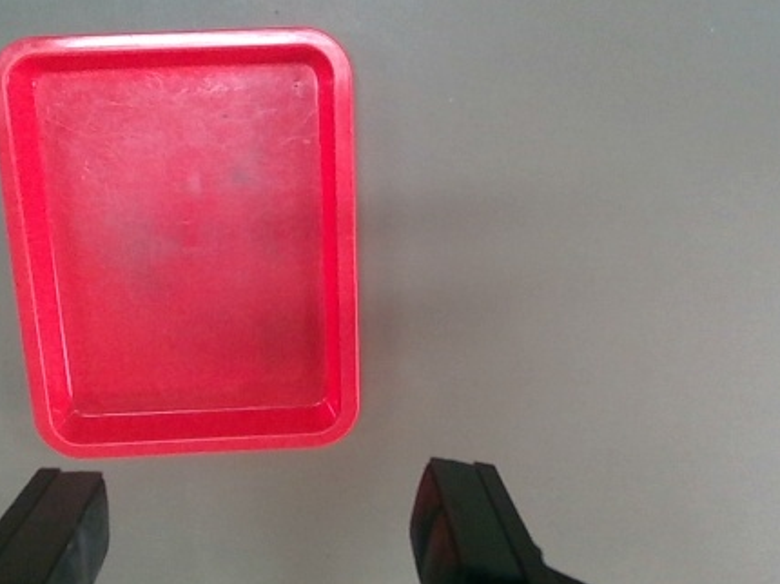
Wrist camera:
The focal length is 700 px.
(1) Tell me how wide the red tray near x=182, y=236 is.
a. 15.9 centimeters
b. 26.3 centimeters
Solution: b
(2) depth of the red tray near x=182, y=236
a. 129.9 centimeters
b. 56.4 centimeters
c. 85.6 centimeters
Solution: b
